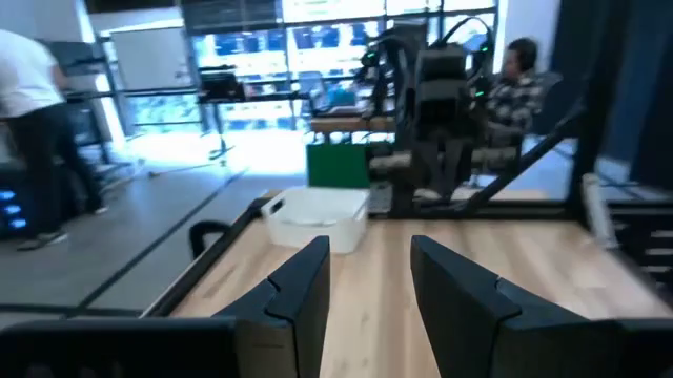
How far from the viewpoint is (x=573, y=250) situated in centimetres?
62.6

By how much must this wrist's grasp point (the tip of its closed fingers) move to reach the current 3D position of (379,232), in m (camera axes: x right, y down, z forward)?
(0.074, 0.067, 0.624)

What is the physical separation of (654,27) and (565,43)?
64.0cm

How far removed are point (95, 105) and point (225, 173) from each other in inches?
65.90

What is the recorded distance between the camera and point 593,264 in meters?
0.582

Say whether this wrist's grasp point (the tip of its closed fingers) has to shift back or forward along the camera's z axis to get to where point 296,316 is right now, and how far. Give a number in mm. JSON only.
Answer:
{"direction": "back", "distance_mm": 49}

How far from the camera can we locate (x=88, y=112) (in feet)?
12.444

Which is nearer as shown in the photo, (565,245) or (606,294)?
(606,294)

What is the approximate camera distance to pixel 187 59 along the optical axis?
13.220 feet

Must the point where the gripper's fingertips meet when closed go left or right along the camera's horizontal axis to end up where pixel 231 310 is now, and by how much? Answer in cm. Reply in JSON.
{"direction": "left", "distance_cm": 3.0}

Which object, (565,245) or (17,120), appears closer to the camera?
(565,245)

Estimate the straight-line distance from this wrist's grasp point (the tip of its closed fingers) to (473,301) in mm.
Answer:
46

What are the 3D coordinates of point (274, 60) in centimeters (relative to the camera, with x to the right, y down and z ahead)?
(-74.3, -151.4, 388.9)

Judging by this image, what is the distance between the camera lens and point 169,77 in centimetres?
412.8

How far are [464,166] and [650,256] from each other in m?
0.623

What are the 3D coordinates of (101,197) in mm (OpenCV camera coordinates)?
(-2261, 52, 3201)

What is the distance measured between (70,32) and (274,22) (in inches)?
95.58

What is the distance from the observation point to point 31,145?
98.69 inches

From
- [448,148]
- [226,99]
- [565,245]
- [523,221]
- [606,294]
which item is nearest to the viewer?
[448,148]

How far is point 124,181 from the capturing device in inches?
151.48

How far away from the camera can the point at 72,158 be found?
2909 millimetres

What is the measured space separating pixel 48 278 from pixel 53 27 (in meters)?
3.224

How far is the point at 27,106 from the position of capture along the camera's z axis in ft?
7.774

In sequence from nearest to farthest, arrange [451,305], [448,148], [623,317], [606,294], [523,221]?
[451,305] → [448,148] → [623,317] → [606,294] → [523,221]

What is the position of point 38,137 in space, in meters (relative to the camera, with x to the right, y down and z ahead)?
(-2.244, -0.413, 2.508)

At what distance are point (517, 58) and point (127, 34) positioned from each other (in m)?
4.235
